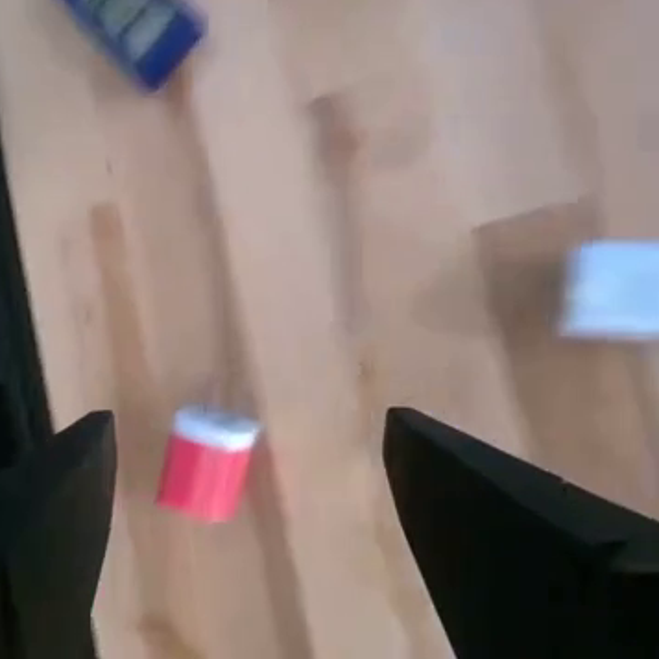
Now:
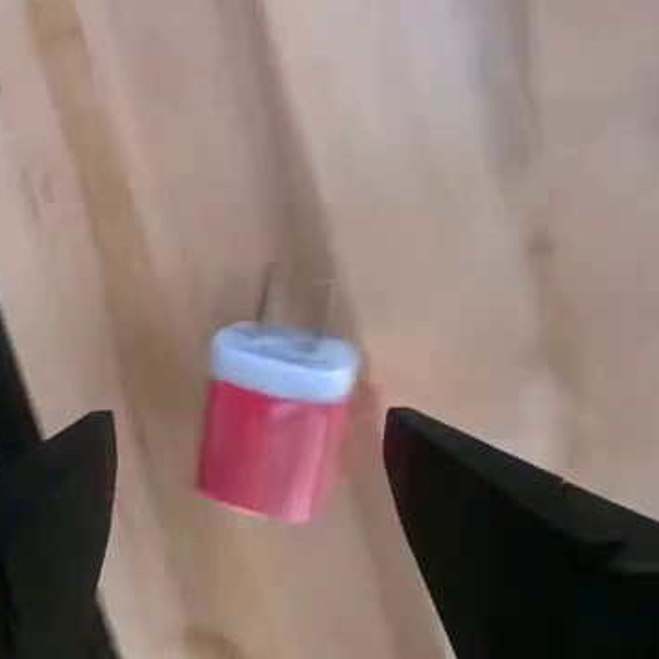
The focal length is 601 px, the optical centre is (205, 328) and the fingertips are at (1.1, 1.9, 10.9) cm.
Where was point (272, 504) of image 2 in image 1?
[204, 511]
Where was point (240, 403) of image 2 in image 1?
[188, 450]
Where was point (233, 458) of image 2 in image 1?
[182, 482]
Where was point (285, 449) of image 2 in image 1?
[214, 477]
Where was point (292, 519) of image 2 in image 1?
[216, 520]
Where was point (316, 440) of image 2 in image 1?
[233, 472]
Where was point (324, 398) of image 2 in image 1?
[239, 448]
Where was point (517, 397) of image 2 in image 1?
[350, 466]
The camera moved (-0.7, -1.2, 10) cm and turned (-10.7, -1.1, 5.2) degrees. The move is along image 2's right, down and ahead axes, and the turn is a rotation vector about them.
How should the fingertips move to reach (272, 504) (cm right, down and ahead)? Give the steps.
Match in image 1: (204, 511)
Lens distortion: small
With the camera's turn undone = (204, 511) rotated by (10.7, 1.1, -5.2) degrees = (226, 393)
Shift in y = 393 − 504 = -111 px
Pixels from centre = 393 − 328 = 65 px
Depth = (focal length × move down − pixels from centre × move ahead) ÷ shift = (601 × (-1.2) − 65 × 10) ÷ (-111) = (-721.2 − 650) ÷ (-111) = -1371.2 ÷ (-111) = 12.4 cm
Right of the camera = (x − centre x) × depth ÷ focal length = (272 − 205) × 12.4 ÷ 601 = 1.4 cm
Down from the camera = (y − centre y) × depth ÷ focal length = (504 − 328) × 12.4 ÷ 601 = 3.6 cm
From the fingertips = (right, down, depth) − fingertips = (1.4, 3.6, 12.4) − (1.1, 1.9, 10.9) = (0.3, 1.7, 1.5) cm
Would closing now pinch that exact spot? no
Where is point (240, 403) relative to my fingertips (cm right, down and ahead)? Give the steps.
Match in image 1: (188, 450)
Lens distortion: small
With the camera's turn undone = (188, 450) rotated by (10.7, 1.1, -5.2) degrees = (206, 337)
Shift in y = 337 − 403 = -66 px
Pixels from centre = 337 − 328 = 9 px
Depth = (focal length × move down − pixels from centre × move ahead) ÷ shift = (601 × (-1.2) − 9 × 10) ÷ (-66) = (-721.2 − 90) ÷ (-66) = -811.2 ÷ (-66) = 12.3 cm
Right of the camera = (x − centre x) × depth ÷ focal length = (240 − 205) × 12.3 ÷ 601 = 0.7 cm
Down from the camera = (y − centre y) × depth ÷ focal length = (403 − 328) × 12.3 ÷ 601 = 1.5 cm
From the fingertips = (right, down, depth) − fingertips = (0.7, 1.5, 12.3) − (1.1, 1.9, 10.9) = (-0.4, -0.4, 1.4) cm
Would closing now pinch that exact spot? maybe
